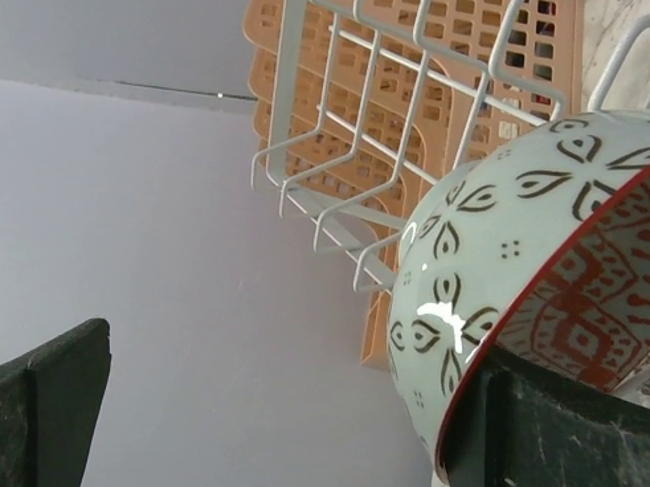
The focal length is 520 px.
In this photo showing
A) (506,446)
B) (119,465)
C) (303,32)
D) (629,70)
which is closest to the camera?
(506,446)

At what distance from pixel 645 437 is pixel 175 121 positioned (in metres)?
0.74

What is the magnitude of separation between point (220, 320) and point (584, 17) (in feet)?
1.56

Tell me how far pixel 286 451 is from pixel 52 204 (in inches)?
17.53

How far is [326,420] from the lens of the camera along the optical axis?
1.969ft

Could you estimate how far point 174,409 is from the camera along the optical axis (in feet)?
1.95

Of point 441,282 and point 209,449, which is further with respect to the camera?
point 209,449

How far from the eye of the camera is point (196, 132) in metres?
0.73

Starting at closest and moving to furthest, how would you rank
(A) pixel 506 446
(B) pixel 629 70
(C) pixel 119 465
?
(A) pixel 506 446 → (B) pixel 629 70 → (C) pixel 119 465

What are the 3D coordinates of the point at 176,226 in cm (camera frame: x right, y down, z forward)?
(-19.5, -2.2, 67.6)

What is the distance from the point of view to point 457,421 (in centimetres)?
11.9

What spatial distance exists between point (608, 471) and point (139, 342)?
0.62 meters

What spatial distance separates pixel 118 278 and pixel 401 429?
1.291 ft

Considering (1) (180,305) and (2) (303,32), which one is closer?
(2) (303,32)

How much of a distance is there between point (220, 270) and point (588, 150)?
0.58 metres

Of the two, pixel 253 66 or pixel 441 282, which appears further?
pixel 253 66

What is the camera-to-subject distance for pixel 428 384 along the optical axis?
0.12 meters

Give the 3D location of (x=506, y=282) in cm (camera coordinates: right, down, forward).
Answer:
(3.7, 0.8, 10.8)

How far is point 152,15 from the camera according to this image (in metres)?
0.60

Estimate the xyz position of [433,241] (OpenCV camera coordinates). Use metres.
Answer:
(0.026, 0.000, 0.129)

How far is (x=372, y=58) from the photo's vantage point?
277 millimetres

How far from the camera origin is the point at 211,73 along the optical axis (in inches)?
27.15

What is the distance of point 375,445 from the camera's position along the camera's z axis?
0.59m
